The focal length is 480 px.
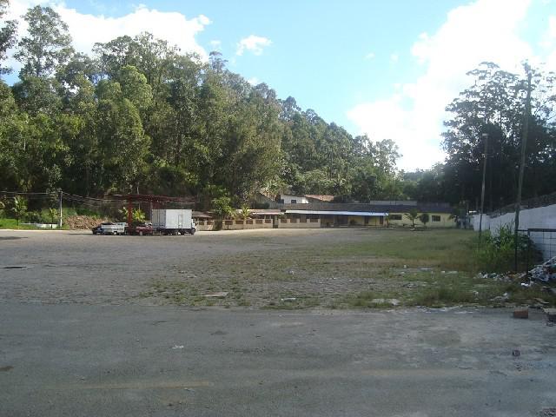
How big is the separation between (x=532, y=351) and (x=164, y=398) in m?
4.45

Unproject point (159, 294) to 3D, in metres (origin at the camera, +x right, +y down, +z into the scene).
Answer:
(-2.74, 1.98, 11.02)

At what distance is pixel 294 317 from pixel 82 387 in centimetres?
404

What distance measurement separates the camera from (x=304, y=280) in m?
13.7

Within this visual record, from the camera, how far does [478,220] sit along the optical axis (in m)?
53.4

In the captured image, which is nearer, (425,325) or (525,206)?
(425,325)

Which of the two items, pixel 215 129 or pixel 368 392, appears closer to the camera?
pixel 368 392

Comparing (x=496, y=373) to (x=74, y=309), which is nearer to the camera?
(x=496, y=373)

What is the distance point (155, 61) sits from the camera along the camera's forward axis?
65000 millimetres

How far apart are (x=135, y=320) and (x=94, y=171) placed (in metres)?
50.2

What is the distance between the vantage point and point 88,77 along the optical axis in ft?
197

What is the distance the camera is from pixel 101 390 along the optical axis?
4.61 metres

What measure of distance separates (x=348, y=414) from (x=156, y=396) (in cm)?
178

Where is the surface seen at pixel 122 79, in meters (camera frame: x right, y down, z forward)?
(-18.42, -15.32, 56.69)

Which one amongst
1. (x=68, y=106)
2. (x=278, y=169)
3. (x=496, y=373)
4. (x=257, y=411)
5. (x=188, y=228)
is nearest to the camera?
(x=257, y=411)

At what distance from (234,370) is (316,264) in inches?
523

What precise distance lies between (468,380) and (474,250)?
19009mm

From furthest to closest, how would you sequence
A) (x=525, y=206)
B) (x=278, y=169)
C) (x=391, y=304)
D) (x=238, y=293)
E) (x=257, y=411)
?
1. (x=278, y=169)
2. (x=525, y=206)
3. (x=238, y=293)
4. (x=391, y=304)
5. (x=257, y=411)

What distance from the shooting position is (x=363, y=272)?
15414 mm

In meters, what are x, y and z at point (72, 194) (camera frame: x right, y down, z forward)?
(-23.27, -1.62, 54.06)

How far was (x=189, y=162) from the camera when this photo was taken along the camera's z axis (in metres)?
62.1

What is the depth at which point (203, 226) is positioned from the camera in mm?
58688

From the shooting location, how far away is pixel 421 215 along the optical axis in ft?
262
